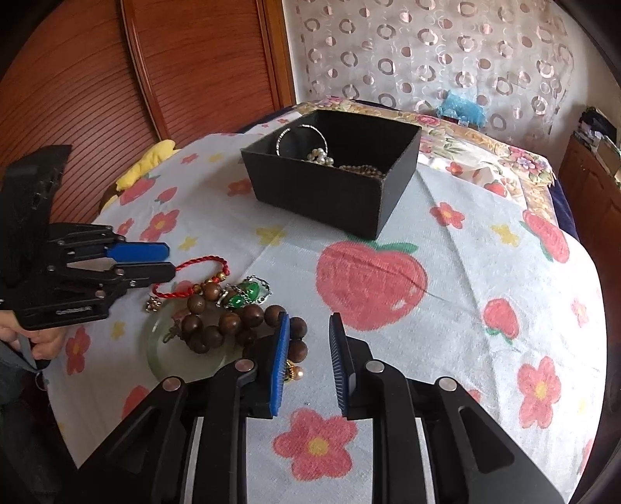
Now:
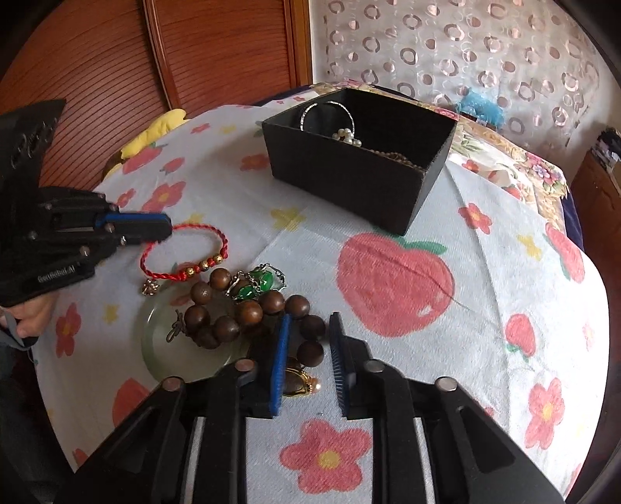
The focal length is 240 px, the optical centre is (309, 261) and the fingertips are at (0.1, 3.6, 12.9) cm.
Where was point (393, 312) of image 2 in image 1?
[368, 308]
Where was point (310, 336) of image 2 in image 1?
[293, 335]
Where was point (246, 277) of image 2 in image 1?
[234, 288]
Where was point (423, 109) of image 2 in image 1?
[390, 121]
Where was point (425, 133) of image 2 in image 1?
[391, 143]
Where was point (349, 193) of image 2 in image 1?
[323, 207]
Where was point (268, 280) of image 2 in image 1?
[254, 289]
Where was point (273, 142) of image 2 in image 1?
[253, 169]
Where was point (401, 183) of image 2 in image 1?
[367, 193]
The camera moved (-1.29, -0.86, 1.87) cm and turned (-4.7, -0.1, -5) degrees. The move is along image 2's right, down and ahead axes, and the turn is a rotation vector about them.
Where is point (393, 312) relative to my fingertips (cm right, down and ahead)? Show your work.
Same point in image 1: (368, 308)
Lens distortion: too large to triangulate
Depth by eye ≈ 13.0 cm
Right of the camera ≈ 4.9 cm
Down from the camera ≈ 3.0 cm
From the fingertips = (right, down, depth) - fingertips = (4.9, 3.0, 13.0) - (0.1, 3.6, 12.9) = (4.8, -0.6, 0.1) cm
Would the fingertips close on that exact spot? maybe
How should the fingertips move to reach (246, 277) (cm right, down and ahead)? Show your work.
Same point in image 1: (234, 288)
Lens distortion: small
Without the rotation = (234, 288) rotated by (4.7, 0.1, 5) degrees = (234, 262)
Disparity in y = 262 - 277 = -15 px
Pixels from centre = 262 - 261 = 1 px
Depth = (focal length × move down - pixels from centre × move ahead) / disparity = (240 × (-0.86) - 1 × 1.87) / (-15) = (-206.4 - 1.87) / (-15) = -208.27 / (-15) = 13.9 cm
Right of the camera = (x - centre x) × depth / focal length = (246 - 309) × 13.9 / 240 = -3.6 cm
Down from the camera = (y - centre y) × depth / focal length = (277 - 261) × 13.9 / 240 = 0.9 cm
From the fingertips = (right, down, depth) - fingertips = (-3.6, 0.9, 13.9) - (0.1, 3.6, 12.9) = (-3.7, -2.7, 1.0) cm
Would the fingertips close on that exact spot? no
